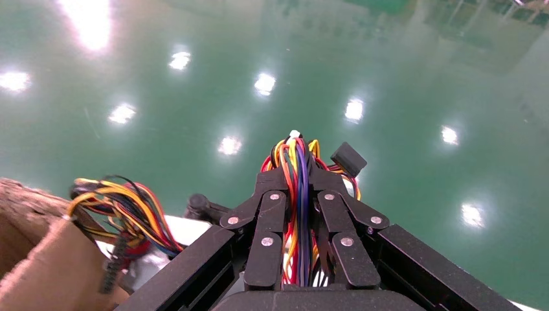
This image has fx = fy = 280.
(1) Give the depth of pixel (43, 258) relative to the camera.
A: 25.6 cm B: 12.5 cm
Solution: A
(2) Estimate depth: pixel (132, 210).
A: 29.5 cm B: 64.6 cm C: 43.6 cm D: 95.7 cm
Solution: A
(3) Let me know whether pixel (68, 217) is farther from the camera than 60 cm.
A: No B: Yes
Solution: A
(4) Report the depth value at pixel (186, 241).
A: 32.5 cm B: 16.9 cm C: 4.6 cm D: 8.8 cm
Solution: A
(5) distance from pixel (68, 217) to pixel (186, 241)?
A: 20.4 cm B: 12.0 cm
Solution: B
